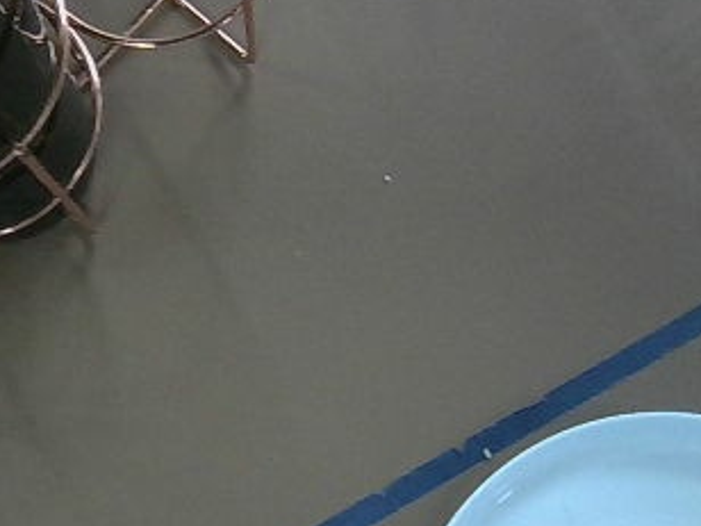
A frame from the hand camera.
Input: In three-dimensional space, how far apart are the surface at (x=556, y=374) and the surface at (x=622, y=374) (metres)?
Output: About 0.024 m.
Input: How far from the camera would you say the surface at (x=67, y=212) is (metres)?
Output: About 0.385 m.
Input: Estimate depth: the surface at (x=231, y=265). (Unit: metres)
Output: About 0.392 m.
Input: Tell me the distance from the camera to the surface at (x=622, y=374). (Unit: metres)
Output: About 0.398 m.
